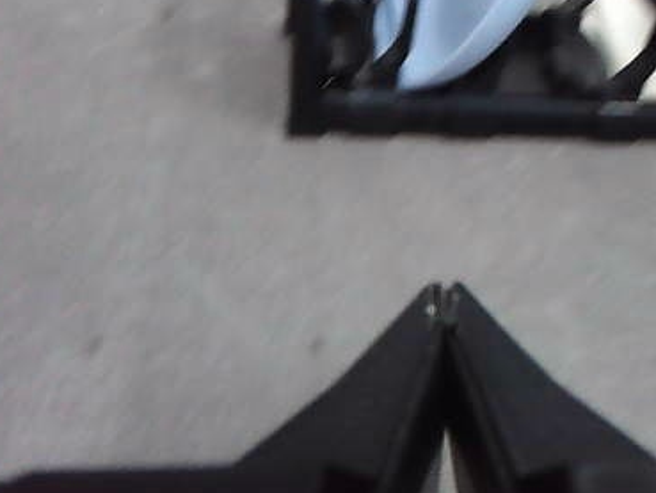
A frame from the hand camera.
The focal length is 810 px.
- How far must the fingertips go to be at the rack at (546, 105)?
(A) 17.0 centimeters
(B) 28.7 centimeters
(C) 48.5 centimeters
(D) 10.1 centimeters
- B
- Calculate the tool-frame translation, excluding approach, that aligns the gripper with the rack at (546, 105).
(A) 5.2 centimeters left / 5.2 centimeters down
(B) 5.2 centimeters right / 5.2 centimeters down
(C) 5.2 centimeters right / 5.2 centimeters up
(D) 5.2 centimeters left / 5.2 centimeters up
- B
